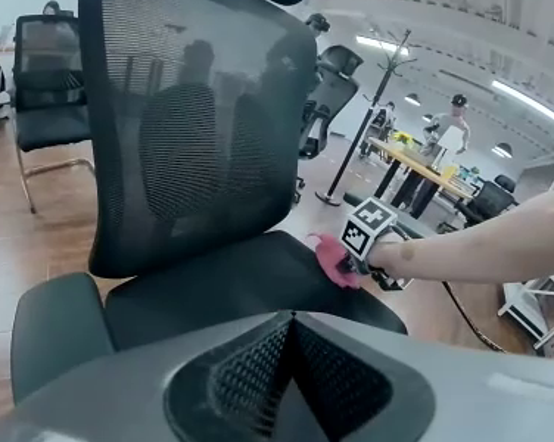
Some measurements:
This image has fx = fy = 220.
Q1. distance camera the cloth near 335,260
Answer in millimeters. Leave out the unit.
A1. 501

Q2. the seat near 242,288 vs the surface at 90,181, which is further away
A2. surface at 90,181

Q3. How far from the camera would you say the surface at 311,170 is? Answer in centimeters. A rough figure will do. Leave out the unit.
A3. 250

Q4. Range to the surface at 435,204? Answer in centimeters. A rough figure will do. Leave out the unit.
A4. 324

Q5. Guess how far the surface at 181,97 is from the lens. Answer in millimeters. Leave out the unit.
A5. 291

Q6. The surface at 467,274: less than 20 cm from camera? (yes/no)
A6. No

